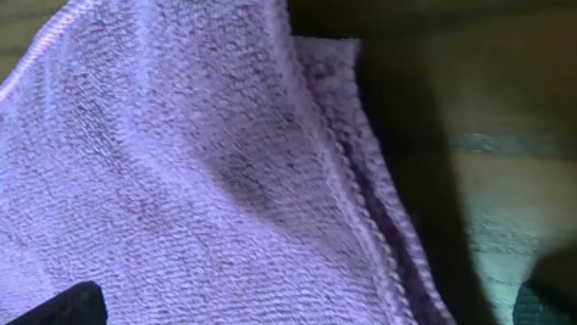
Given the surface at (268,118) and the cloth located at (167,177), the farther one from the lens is the cloth located at (167,177).
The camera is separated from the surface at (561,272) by ninety-one millimetres.
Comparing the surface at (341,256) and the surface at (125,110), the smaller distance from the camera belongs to the surface at (341,256).
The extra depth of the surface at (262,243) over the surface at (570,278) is thirty-three millimetres.
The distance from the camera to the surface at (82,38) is one hundred thirty-six millimetres.
